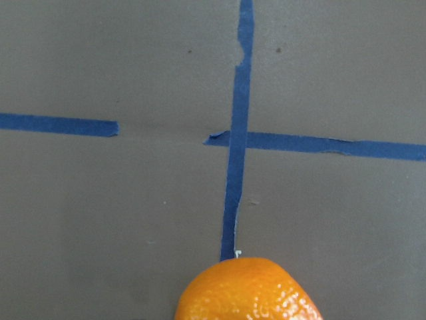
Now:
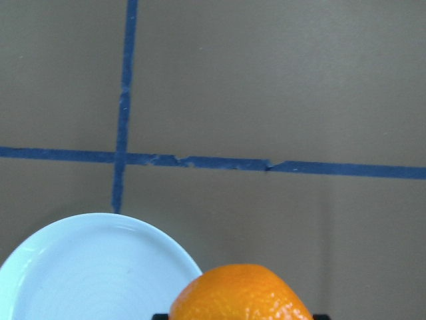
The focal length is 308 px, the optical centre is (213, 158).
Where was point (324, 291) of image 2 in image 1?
out of view
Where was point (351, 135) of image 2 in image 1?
out of view
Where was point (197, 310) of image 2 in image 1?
moved
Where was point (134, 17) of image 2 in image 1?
out of view
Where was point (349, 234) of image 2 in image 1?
out of view
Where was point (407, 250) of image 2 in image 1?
out of view
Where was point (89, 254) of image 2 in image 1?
out of view
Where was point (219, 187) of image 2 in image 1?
out of view
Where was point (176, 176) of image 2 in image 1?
out of view
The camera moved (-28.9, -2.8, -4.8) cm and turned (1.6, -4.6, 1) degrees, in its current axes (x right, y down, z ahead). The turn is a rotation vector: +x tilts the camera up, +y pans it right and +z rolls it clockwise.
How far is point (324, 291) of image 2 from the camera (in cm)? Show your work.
Same point in image 1: out of view, so can't triangulate
Depth ≈ 24.1 cm
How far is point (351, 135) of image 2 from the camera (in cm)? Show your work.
Same point in image 1: out of view, so can't triangulate
Depth ≈ 25.5 cm
